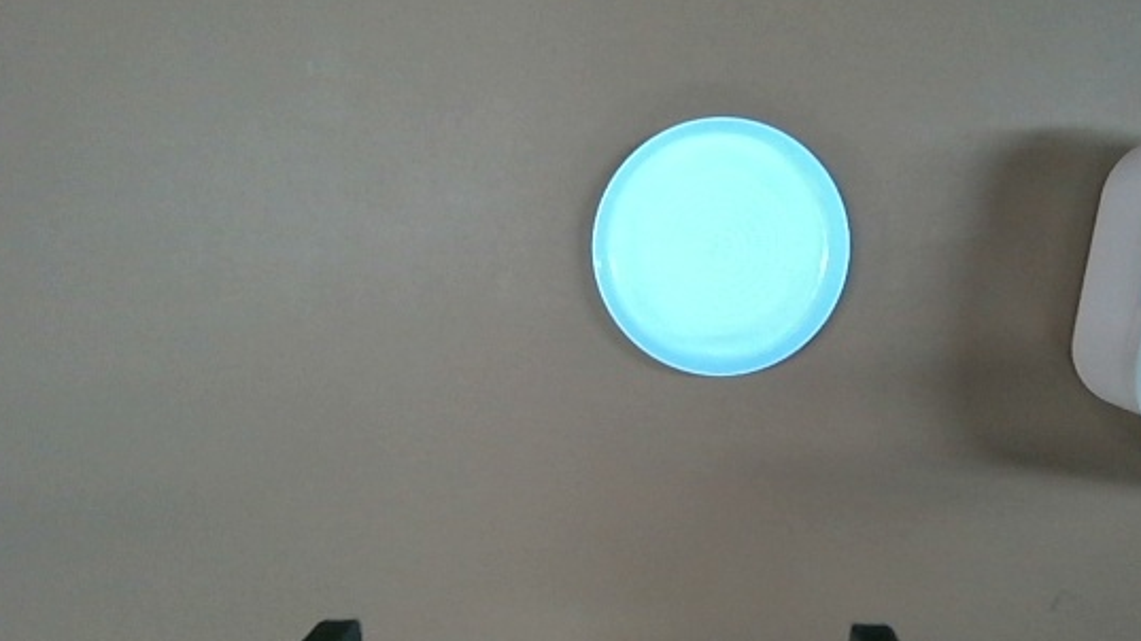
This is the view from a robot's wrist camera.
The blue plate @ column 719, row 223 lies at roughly 60.8 centimeters from the camera.
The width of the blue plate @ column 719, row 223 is 18.6 centimeters.
